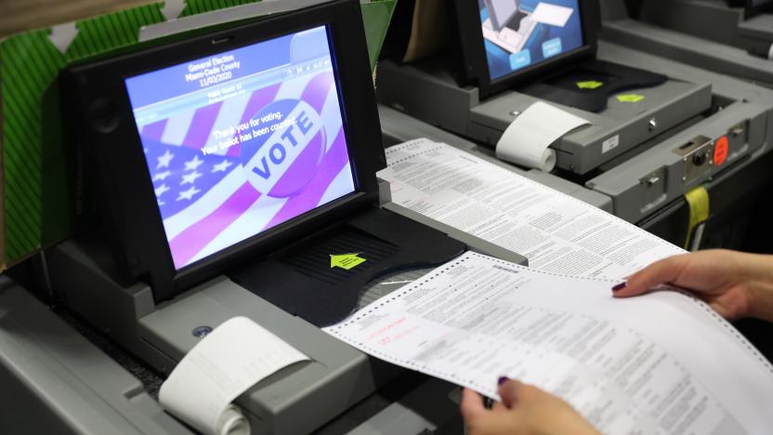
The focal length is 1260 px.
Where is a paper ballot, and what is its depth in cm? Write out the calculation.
Location: (517, 212)
Edges: (386, 162), (682, 251)
Apparent size = √((682 - 386)² + (251 - 162)²) = 309 px
Physical size ≈ 35.6 cm
Depth = focal length · physical size / apparent size = 1260 · 35.6 / 309 = 145.2 cm
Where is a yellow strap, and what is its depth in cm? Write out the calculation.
Location: (696, 210)
Edges: (687, 248), (701, 186)
Apparent size = √((701 - 687)² + (248 - 186)²) = 64 px
Physical size ≈ 8.3 cm
Depth = focal length · physical size / apparent size = 1260 · 8.3 / 64 = 163.4 cm
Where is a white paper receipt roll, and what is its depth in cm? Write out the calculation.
Location: (536, 136)
Edges: (501, 159), (570, 113)
Apparent size = √((570 - 501)² + (159 - 113)²) = 83 px
Physical size ≈ 10.5 cm
Depth = focal length · physical size / apparent size = 1260 · 10.5 / 83 = 159.4 cm
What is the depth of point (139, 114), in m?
1.149
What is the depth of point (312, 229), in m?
1.302
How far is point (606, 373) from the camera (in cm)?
109.7
